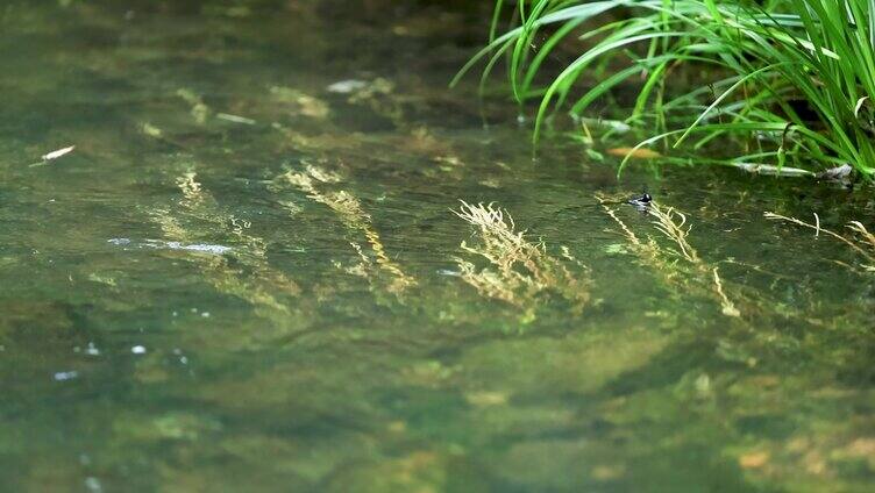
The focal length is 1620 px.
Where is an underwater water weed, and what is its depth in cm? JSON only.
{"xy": [219, 266], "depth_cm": 214.3}
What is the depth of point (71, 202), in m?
2.393
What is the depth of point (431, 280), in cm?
210.9
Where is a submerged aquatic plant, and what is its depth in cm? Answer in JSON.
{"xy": [670, 257], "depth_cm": 219.6}
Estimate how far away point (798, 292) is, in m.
2.081
